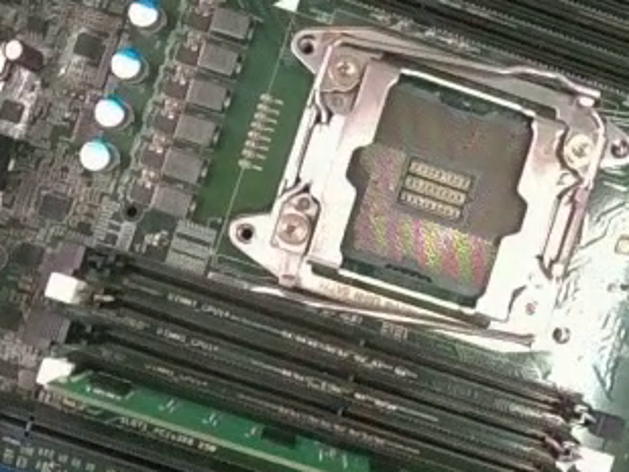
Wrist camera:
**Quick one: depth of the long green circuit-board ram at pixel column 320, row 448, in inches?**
8.4 in

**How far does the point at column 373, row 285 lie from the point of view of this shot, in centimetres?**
22.5 cm

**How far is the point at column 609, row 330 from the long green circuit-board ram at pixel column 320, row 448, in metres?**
0.089 m

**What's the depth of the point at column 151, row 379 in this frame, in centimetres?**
22.9 cm

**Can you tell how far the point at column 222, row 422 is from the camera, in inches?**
8.3 in

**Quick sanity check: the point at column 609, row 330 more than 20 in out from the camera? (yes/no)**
no

